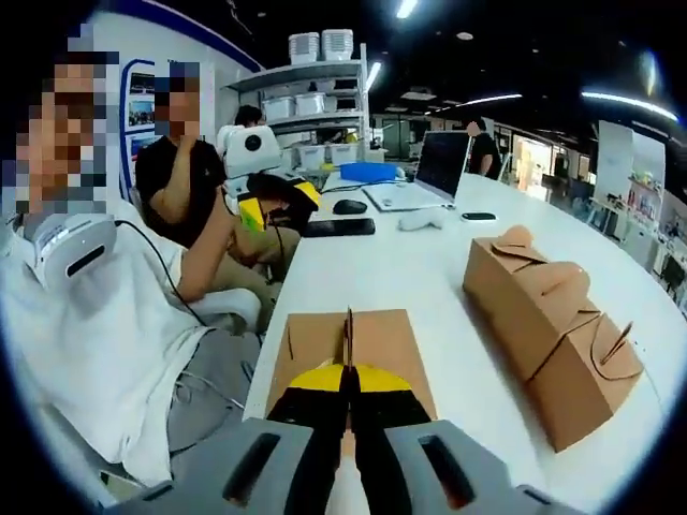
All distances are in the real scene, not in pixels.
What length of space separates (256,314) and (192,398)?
0.850 feet

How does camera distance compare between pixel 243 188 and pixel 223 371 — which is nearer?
pixel 243 188

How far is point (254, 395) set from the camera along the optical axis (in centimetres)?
18.5

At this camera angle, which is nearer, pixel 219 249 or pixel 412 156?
pixel 219 249

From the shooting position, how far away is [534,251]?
22.8 centimetres

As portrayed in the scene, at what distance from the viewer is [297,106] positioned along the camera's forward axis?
1844 millimetres

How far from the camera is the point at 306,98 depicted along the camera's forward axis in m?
1.807

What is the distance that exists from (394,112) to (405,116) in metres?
0.300

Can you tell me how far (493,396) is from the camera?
0.160 metres

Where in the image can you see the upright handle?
[348,342]

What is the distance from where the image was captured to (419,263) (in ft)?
1.274

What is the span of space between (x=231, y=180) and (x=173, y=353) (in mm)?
269

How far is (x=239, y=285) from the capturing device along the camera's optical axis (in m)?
0.639

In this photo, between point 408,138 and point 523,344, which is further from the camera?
point 408,138

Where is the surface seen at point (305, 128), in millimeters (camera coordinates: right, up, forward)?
(-536, 1629, 2421)

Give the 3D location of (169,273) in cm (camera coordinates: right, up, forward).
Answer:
(-36.4, -2.7, 35.1)

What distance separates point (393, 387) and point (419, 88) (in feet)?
18.985

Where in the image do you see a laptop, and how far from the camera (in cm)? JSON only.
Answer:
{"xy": [420, 176], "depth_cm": 88.4}

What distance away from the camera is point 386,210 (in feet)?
2.116
